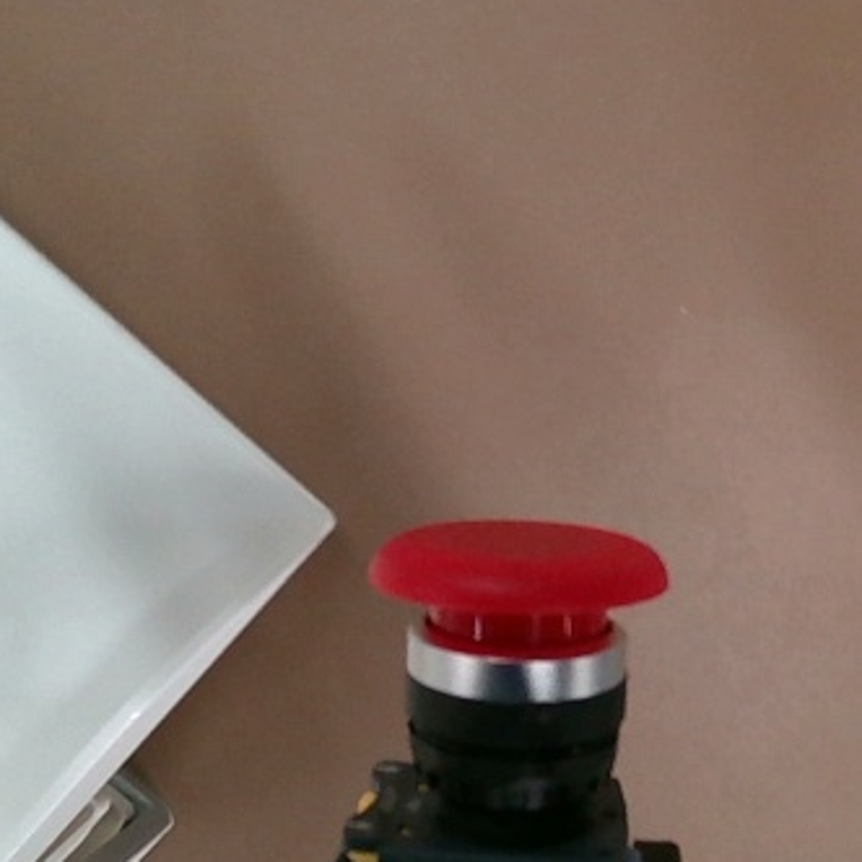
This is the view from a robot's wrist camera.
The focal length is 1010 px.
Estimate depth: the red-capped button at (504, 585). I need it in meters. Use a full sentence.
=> The estimated depth of the red-capped button at (504, 585) from the camera is 0.123 meters.
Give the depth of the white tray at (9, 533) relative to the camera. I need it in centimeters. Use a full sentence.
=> The camera sees the white tray at (9, 533) at a depth of 32.9 centimeters.
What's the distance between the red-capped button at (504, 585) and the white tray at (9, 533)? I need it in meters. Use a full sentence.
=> As the crow flies, the red-capped button at (504, 585) to the white tray at (9, 533) is 0.273 meters.
